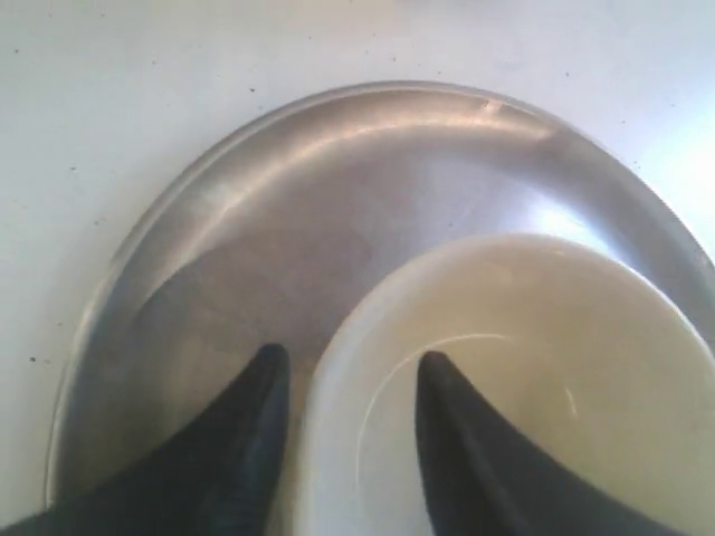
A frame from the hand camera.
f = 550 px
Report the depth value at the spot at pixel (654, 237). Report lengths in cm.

23.0

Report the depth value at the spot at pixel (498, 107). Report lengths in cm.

23.1

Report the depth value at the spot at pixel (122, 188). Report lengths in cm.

18.7

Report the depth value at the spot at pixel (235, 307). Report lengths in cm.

18.3

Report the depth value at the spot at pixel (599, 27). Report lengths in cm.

28.0

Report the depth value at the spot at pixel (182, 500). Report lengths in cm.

6.3

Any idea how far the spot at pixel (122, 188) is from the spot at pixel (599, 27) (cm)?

24.0

